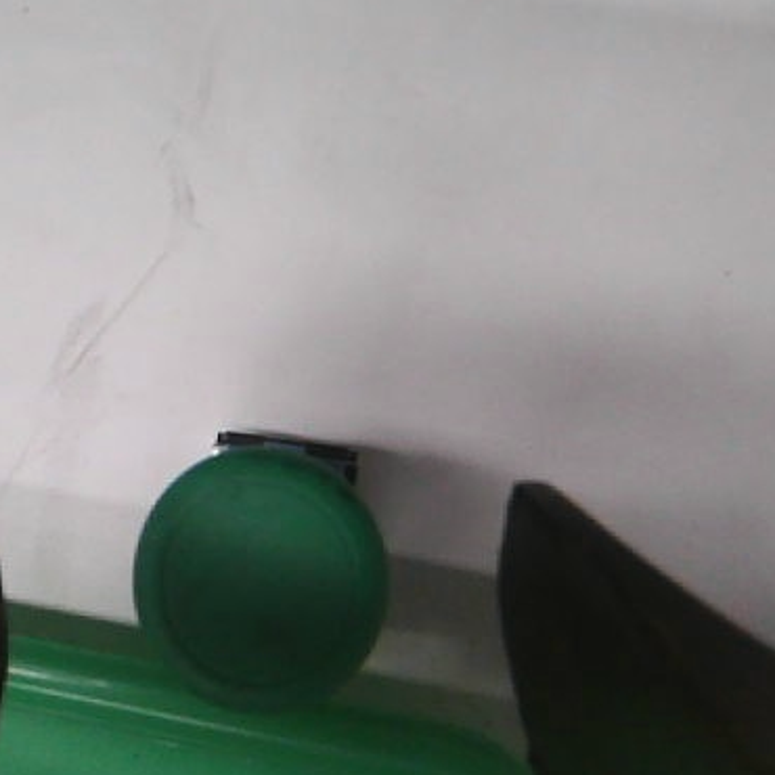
Would the gripper be moving away from the green tray at column 101, row 736 if it shifted to the right? Return a boolean.
true
If you use the green button as a reference, is the green tray at column 101, row 736 on the left or the right in the photo?
left
Moving the green tray at column 101, row 736 toward the green button: up or down, as seen in the picture?
up
would the green tray at column 101, row 736 travel farther from the camera or closer to it on its way to the green button?
closer
